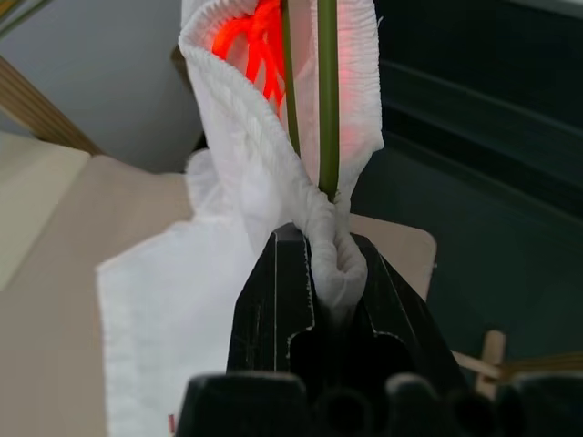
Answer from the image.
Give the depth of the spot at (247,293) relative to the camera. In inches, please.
~2.6 in
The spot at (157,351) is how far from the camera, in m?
~0.315 m
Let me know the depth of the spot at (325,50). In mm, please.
~78 mm
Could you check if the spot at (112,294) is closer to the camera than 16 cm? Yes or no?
no
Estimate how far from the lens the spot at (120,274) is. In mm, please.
~357 mm
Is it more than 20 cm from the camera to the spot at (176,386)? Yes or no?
yes
